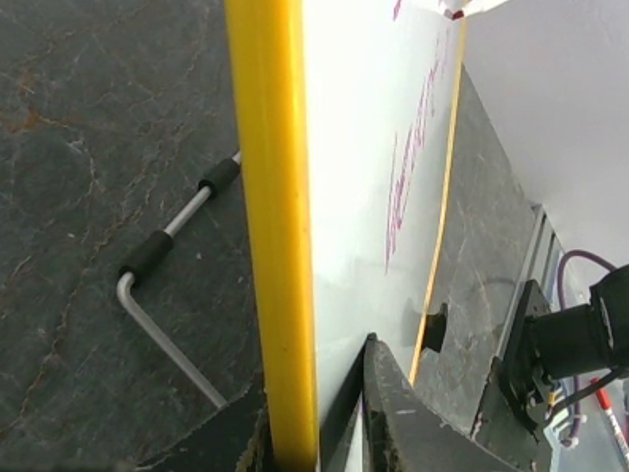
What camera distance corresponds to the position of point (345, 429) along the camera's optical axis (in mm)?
124

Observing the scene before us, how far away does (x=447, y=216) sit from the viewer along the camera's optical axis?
1.785 feet

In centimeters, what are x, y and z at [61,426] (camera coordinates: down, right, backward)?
(6.3, -8.3, -20.3)

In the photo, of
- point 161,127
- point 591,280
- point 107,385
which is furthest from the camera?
point 591,280

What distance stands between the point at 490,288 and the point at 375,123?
0.483 m

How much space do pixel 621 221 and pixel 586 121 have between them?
14.3cm

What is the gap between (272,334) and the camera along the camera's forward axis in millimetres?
78

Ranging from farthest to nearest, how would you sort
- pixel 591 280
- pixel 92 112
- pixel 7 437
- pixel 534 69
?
pixel 591 280 → pixel 534 69 → pixel 92 112 → pixel 7 437

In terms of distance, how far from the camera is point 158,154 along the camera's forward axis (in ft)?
0.938

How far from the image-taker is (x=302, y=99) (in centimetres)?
6.3

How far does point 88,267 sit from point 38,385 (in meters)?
0.049

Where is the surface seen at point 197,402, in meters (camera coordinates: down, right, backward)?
(0.068, -0.048, -0.252)

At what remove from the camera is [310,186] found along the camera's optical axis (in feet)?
0.245

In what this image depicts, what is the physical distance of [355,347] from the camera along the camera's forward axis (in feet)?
0.414

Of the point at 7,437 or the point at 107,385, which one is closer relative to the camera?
the point at 7,437

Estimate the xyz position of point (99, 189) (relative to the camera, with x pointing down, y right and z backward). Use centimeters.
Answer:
(-1.8, -8.6, -25.3)

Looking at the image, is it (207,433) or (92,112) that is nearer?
(207,433)

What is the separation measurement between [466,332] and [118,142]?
0.323 meters

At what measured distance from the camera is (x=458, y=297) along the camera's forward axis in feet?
1.650

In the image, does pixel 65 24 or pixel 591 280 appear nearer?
pixel 65 24

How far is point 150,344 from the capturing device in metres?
0.244

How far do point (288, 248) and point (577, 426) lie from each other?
62.6 centimetres

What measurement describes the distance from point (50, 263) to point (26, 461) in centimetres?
6.8
